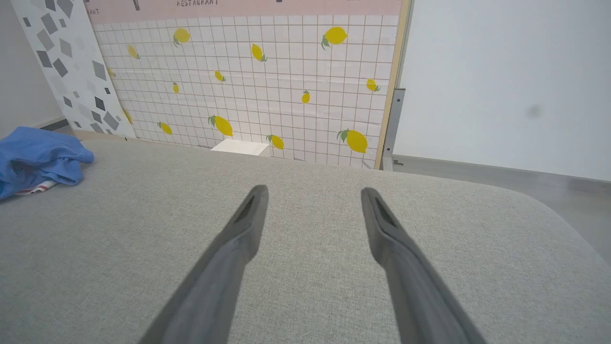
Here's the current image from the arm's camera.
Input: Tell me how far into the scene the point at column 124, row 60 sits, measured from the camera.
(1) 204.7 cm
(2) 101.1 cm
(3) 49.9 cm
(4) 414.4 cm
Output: 2
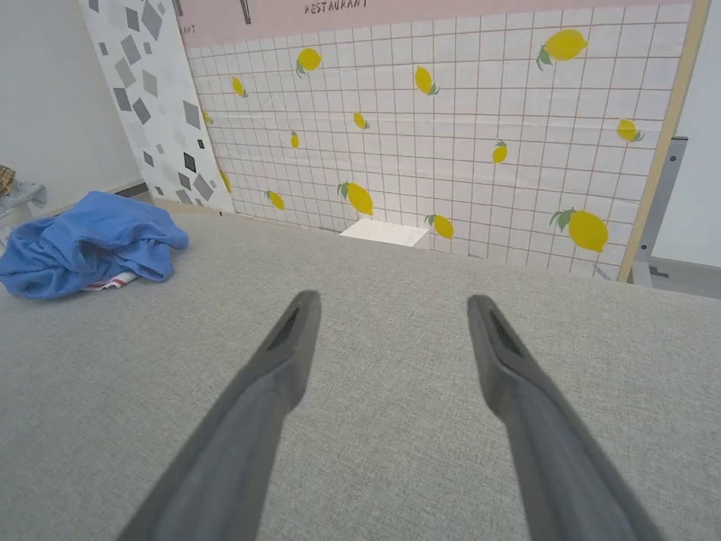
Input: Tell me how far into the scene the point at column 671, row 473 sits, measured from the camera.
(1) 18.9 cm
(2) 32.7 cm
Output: 1
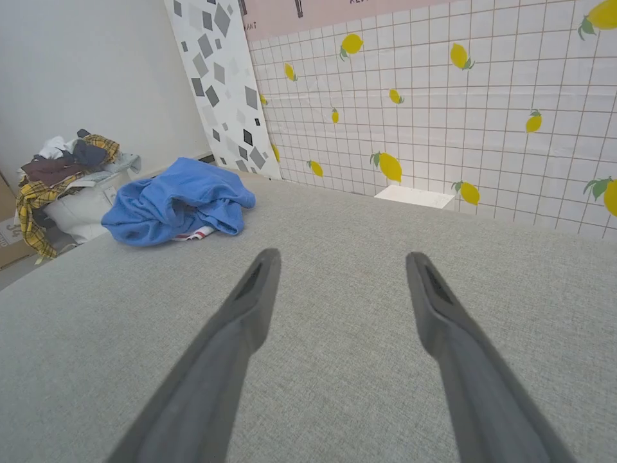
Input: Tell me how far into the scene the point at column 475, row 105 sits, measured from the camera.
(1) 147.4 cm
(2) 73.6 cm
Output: 2
